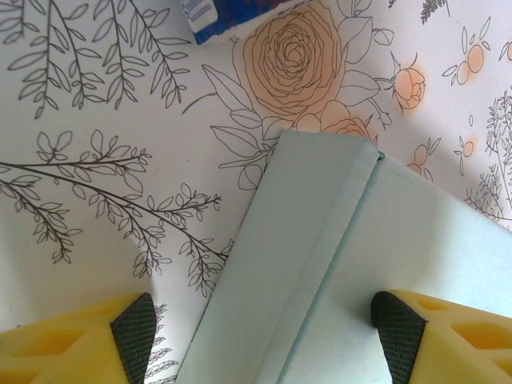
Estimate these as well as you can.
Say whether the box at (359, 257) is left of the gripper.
Nope.
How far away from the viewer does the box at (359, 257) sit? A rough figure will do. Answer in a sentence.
Its depth is about 3 inches.
